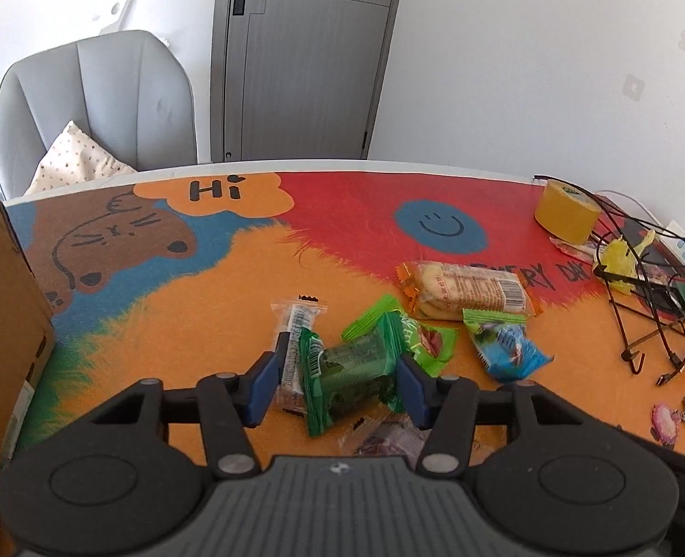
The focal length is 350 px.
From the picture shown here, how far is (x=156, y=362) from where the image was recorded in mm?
171

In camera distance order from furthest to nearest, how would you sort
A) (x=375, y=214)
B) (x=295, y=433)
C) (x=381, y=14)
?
(x=381, y=14), (x=375, y=214), (x=295, y=433)

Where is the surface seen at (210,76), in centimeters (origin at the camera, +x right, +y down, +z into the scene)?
(-62.3, -95.9, 136.6)

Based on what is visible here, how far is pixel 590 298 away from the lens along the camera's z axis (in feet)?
0.912

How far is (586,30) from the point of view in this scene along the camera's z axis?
52.1cm

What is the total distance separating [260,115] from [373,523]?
1.821 metres

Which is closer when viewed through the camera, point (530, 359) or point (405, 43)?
point (530, 359)

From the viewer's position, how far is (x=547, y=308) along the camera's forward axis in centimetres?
25.7

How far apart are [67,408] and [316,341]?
14.5 centimetres

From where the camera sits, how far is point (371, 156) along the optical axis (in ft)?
6.112

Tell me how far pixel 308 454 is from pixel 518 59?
1085mm

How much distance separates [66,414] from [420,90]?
5.037 feet

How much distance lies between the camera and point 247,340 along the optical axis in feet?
0.637

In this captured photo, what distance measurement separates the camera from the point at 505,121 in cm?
88.8

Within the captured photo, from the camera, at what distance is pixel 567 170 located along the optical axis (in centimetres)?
70.5

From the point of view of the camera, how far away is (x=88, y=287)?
199 millimetres

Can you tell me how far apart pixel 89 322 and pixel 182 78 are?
0.642 m

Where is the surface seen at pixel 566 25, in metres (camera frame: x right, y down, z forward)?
(0.576, -0.644, 0.571)

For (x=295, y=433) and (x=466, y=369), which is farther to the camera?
(x=466, y=369)

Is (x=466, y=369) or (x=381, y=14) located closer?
(x=466, y=369)

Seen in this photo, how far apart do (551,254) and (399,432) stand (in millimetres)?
284

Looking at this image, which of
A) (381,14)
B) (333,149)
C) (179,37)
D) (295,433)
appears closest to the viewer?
(295,433)

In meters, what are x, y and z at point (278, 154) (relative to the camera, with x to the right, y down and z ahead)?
(-0.345, -0.669, 1.777)
